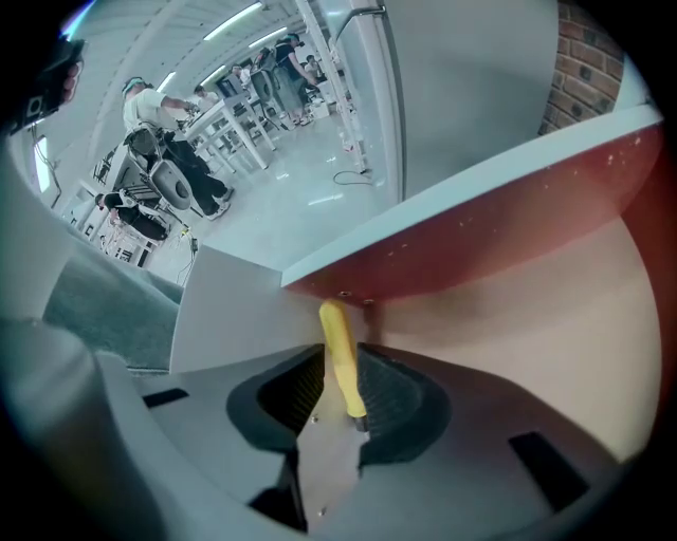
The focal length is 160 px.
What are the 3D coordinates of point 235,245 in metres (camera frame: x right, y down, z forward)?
(-0.708, -0.146, 0.977)

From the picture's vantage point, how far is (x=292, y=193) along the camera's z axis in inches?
39.29

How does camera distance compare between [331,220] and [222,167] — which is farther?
[222,167]

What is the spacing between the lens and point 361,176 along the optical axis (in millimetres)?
861

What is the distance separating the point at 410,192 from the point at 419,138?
0.560 feet

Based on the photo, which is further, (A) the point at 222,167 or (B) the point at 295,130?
(A) the point at 222,167

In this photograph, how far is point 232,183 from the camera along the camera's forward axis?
59.04 inches

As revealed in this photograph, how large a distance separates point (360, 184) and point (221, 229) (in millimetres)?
1149

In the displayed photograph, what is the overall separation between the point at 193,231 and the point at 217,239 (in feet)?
2.291

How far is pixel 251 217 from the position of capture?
104.8 cm

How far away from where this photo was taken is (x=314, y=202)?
0.890 metres

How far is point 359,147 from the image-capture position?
73.9 centimetres

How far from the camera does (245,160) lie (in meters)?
1.707

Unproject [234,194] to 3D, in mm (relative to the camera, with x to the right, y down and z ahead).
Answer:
(-1034, -718, 1335)

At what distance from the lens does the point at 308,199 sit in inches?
36.24

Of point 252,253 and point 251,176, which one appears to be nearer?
point 252,253

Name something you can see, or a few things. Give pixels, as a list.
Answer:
- open drawer (561, 350)
- screwdriver (339, 354)

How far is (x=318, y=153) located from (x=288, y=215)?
0.668 metres
